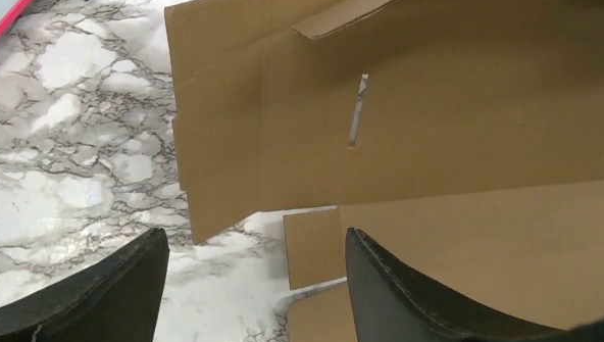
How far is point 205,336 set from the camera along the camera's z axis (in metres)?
0.326

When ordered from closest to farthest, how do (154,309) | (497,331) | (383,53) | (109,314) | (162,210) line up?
(497,331) → (109,314) → (154,309) → (383,53) → (162,210)

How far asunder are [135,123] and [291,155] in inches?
4.95

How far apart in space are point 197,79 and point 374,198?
184mm

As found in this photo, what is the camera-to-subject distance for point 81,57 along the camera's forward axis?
1.093 ft

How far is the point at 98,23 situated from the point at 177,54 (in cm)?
15.6

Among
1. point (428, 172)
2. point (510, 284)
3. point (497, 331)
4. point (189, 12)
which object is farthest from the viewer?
point (510, 284)

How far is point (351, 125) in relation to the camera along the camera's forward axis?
308 millimetres

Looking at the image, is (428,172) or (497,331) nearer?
(497,331)

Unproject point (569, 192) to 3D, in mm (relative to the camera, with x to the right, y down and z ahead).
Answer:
(236, 19, 402)

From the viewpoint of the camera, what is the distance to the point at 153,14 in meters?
0.351

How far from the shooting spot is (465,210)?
0.383 metres

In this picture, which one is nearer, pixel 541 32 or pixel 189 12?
pixel 189 12

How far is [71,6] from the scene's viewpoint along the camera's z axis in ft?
1.106

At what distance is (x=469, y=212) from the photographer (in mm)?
384

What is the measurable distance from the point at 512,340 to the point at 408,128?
0.283m

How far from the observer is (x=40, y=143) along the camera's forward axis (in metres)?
0.318

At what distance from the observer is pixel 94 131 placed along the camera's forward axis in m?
0.328

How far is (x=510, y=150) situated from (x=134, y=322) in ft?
1.073

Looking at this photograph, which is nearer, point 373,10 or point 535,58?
point 373,10

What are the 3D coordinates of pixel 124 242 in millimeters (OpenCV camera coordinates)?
(-133, 53, 322)

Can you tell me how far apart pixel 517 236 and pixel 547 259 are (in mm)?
37

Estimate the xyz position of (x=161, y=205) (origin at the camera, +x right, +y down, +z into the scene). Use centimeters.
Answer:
(-10.8, 2.7, 33.2)
